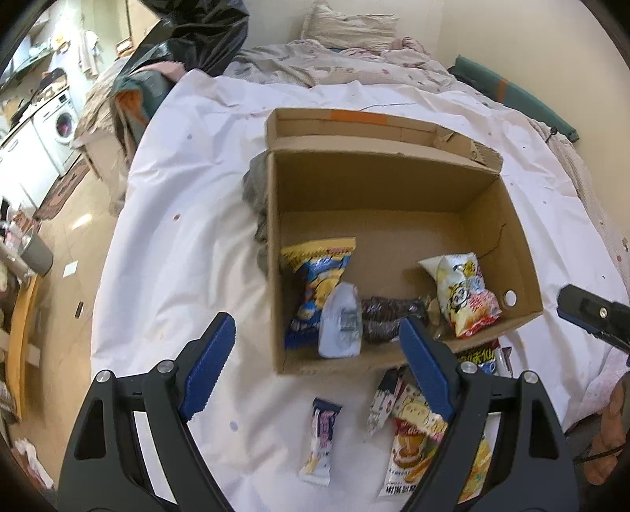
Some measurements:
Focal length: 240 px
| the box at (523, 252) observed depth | 20.6 centimetres |
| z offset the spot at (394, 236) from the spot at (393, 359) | 13.7 centimetres |
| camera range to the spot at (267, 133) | 20.1 centimetres |
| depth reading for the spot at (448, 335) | 23.5 centimetres |
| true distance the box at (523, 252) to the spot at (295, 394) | 29.6 centimetres |
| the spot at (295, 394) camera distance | 20.6 centimetres |
